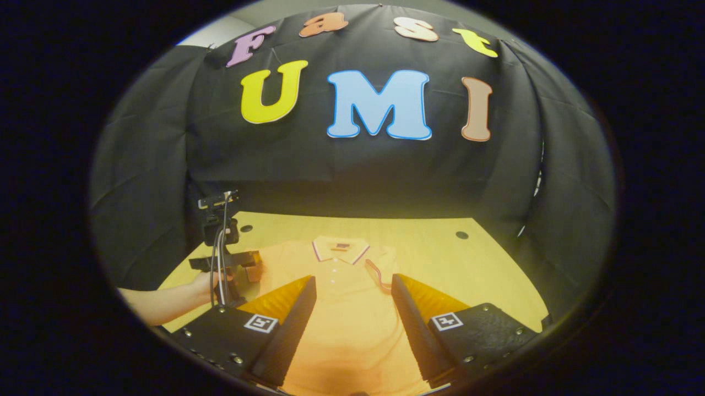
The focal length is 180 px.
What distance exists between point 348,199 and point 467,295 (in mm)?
552

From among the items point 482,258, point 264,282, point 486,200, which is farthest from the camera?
point 486,200

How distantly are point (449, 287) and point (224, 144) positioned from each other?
98.8cm

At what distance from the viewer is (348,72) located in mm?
449

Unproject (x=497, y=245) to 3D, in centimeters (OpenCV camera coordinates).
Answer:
(55.6, 18.6, 48.6)

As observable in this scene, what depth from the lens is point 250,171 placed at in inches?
24.52

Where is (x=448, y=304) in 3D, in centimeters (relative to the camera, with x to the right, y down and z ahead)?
(6.3, 7.5, 8.4)

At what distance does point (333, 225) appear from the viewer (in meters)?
0.653

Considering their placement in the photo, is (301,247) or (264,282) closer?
(264,282)

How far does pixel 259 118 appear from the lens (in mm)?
529

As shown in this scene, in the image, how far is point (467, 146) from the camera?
1.725ft

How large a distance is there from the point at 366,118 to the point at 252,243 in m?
0.608

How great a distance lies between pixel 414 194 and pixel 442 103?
41.1 centimetres

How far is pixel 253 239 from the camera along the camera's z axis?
0.527m

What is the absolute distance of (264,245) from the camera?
1.656 feet

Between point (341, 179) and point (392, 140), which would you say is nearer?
point (392, 140)

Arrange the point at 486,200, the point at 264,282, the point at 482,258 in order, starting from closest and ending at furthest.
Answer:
the point at 264,282
the point at 482,258
the point at 486,200

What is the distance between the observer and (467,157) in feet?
1.806

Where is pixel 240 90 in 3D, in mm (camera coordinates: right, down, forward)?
(-467, -534, 466)

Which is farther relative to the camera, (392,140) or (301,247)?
(392,140)

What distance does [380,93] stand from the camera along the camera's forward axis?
0.474 metres

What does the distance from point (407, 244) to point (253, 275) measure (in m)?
0.481

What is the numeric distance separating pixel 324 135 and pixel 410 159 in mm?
315
